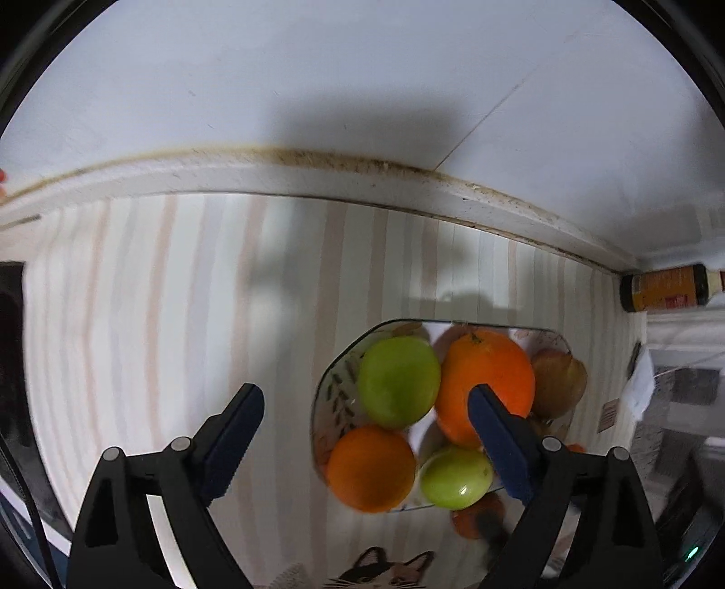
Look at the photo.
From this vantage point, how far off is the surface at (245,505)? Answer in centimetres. 18.0 centimetres
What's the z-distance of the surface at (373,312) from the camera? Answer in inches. 8.4 inches
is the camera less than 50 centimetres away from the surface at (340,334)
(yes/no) yes
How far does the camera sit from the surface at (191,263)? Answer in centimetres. 18.6 centimetres
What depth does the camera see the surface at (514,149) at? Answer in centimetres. 15.3 centimetres
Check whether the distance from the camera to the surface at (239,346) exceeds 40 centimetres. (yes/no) no
